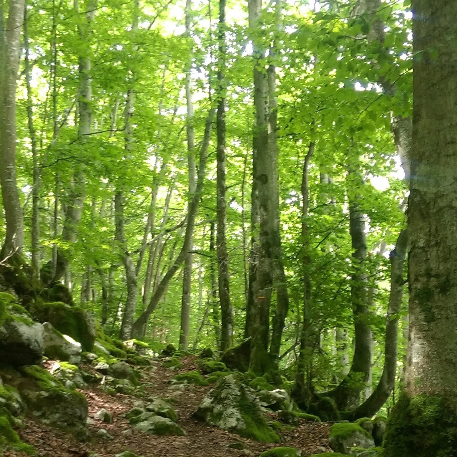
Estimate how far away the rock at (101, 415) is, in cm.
650.8
